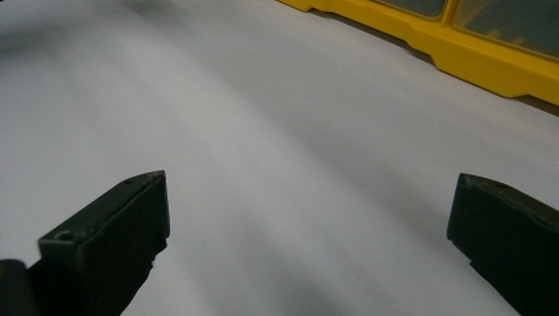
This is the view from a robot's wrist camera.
Checking: how far is the point at (38, 33) from my camera right now?
0.323 metres
Let me know whether the point at (516, 74) is farther from the camera than 0.3 metres.
no
Let me know the depth of the point at (327, 111).
0.201 metres
From the camera, how far is the point at (25, 173)?
0.199 metres
Does the point at (431, 196) sit beyond the 0.08 metres mark from the camera?
yes
The point at (25, 173) to the point at (44, 231), how far?
0.057 metres
